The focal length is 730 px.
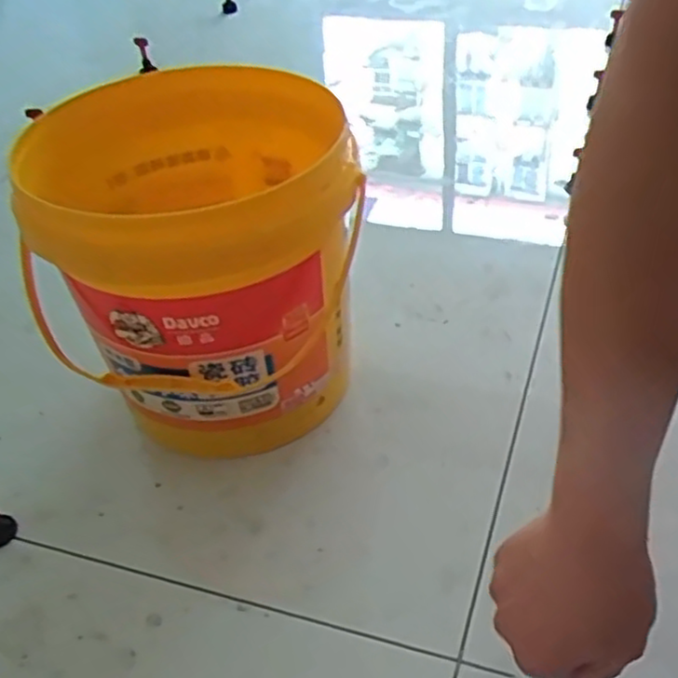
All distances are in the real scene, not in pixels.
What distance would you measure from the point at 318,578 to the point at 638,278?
32.6 cm

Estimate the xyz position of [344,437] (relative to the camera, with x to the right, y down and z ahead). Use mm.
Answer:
(5, 84, 621)

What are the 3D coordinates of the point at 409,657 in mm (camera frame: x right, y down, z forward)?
(47, 211, 472)

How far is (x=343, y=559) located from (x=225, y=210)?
0.263 metres

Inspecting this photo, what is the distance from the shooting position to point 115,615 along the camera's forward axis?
1.671 feet

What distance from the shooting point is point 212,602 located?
20.27 inches

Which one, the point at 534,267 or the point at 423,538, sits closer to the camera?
the point at 423,538

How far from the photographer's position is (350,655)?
1.565 feet

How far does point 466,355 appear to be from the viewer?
2.272 ft

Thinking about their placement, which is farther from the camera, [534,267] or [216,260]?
[534,267]

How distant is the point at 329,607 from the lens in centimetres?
50.5

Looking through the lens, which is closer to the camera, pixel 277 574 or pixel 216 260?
pixel 216 260

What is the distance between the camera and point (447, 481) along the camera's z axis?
57.7 cm

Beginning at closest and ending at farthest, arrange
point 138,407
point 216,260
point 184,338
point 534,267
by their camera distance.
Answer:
point 216,260 < point 184,338 < point 138,407 < point 534,267

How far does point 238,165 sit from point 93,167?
5.00 inches

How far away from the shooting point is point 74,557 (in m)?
0.552

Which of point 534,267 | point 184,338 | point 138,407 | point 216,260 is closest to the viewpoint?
point 216,260

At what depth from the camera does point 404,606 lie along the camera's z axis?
499 mm

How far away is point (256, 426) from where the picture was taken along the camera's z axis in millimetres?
587

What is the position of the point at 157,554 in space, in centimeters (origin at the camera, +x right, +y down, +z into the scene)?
(-13.5, 16.2, 54.8)

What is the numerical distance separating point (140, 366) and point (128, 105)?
0.700 ft

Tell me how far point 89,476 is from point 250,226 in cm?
27.6

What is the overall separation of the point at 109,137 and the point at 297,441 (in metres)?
0.291
